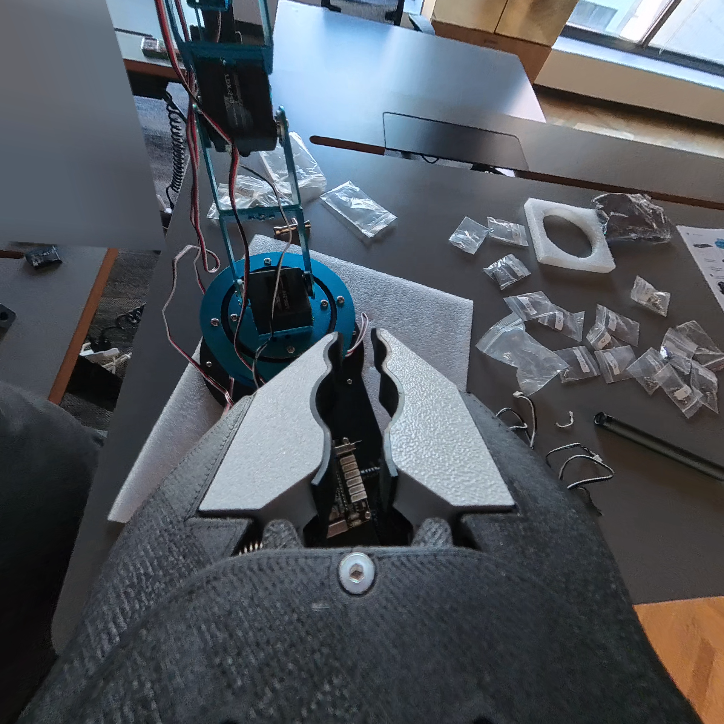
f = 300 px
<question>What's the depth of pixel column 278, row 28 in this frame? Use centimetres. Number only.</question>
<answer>128.4</answer>
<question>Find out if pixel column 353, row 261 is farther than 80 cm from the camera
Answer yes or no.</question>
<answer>No.</answer>
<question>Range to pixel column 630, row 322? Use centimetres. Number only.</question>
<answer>41.9</answer>
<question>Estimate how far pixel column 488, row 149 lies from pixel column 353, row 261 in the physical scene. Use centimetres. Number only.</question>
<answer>36.3</answer>
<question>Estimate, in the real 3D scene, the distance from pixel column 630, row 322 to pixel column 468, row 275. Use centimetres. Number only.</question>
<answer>23.6</answer>
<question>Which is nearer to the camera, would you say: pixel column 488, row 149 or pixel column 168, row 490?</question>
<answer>pixel column 168, row 490</answer>
